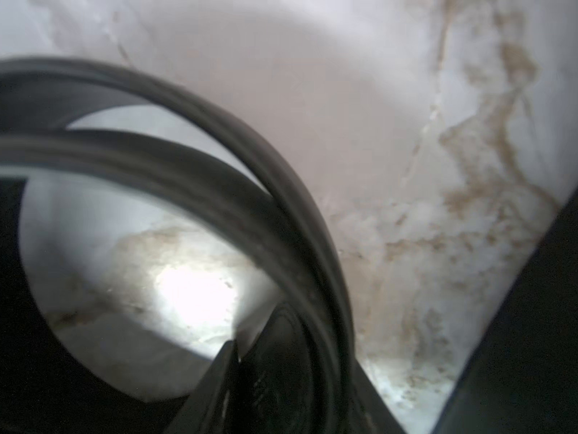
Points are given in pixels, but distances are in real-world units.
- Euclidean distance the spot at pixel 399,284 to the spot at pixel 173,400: 105 mm
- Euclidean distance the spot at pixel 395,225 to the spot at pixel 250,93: 62 mm
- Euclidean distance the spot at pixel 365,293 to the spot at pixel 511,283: 51 mm
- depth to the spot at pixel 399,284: 89 mm
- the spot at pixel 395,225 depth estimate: 83 mm
